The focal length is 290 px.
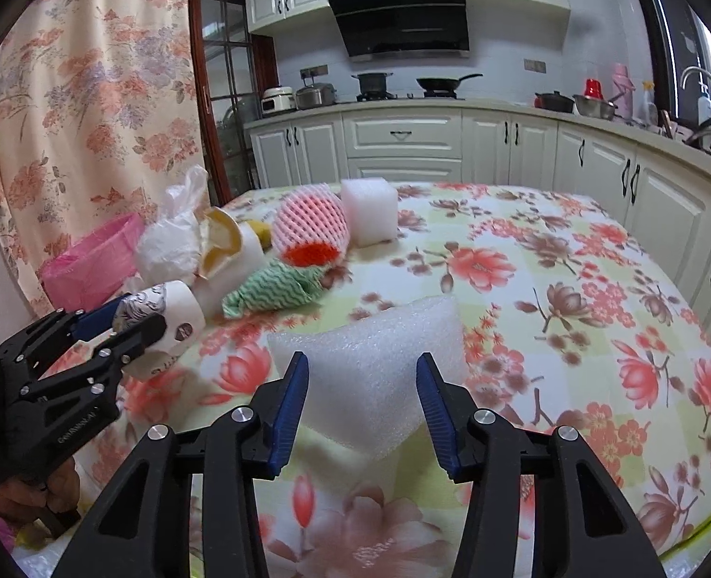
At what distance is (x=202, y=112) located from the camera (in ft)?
5.04

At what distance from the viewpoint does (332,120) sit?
163.1 cm

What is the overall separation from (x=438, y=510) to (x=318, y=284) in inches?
7.96

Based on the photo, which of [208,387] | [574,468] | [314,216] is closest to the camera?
[574,468]

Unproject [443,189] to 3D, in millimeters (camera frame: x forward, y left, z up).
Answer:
(490, -158, 180)

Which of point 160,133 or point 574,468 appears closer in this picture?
point 574,468

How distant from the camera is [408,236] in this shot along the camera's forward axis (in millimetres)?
349

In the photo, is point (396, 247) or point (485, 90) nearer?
point (396, 247)

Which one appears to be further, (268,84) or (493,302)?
(268,84)

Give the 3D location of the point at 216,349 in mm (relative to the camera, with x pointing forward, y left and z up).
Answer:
(229, 121, -53)

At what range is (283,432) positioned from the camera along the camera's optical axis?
0.07 meters

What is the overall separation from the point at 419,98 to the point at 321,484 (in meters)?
1.81

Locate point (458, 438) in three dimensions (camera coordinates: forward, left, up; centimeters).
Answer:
(6.6, -2.7, -3.9)

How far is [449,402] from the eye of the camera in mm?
80

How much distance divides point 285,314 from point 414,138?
1.63 metres

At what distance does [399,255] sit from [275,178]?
1.99 m

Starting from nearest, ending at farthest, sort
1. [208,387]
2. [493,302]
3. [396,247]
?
[208,387]
[493,302]
[396,247]

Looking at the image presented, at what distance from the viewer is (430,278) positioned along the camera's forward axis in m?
0.27

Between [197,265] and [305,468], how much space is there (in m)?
0.20

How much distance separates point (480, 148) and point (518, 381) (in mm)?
1656

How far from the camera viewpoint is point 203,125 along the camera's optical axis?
160.2 cm

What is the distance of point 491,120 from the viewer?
1.31 meters

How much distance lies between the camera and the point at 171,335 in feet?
0.54
